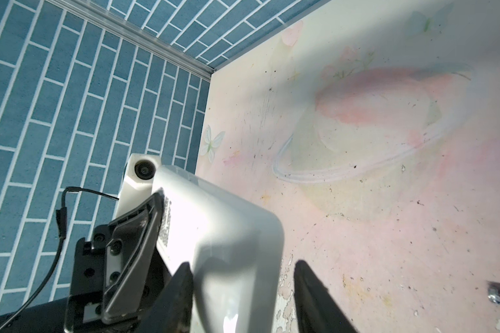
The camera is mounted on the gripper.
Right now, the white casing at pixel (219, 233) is 2.4 centimetres from the gripper tips.
